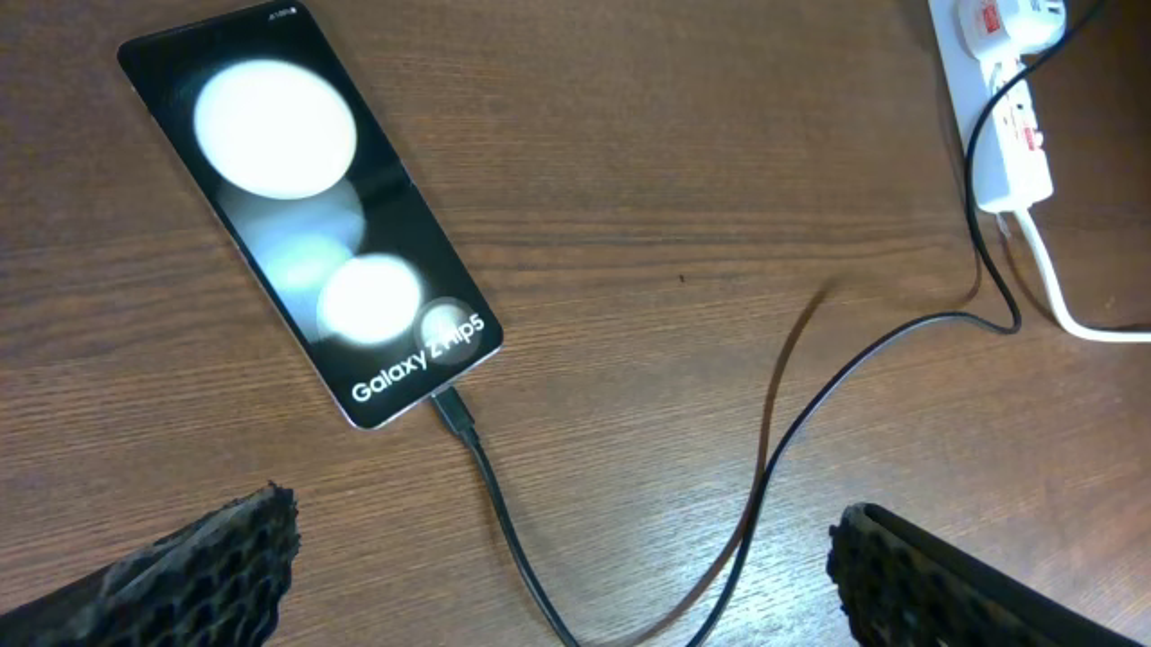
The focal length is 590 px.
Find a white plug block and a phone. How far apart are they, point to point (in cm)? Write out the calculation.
White plug block: at (1013, 173), depth ≈ 40.4 cm
Phone: at (245, 88), depth ≈ 22.0 cm
Gap in the image plane ≈ 43.2 cm
Depth gap = 40.4 - 22.0 = 18.4 cm
Distance = √(gap in the image plane² + depth gap²) = √(43.2² + 18.4²) = 47.0 cm
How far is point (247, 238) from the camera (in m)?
0.214
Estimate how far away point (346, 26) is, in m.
0.248
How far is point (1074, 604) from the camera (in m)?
0.401
